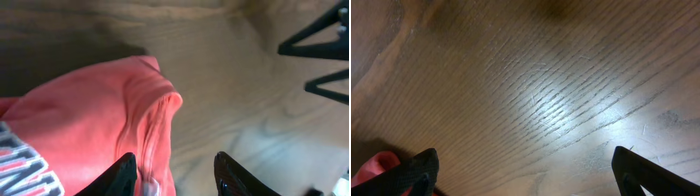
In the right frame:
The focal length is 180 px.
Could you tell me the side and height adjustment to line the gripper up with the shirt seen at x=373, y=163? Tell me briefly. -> Move 17.5 cm left and 8.3 cm down to align with the shirt seen at x=373, y=163.
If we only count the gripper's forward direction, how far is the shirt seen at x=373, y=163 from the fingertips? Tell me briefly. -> Approximately 8.0 cm.
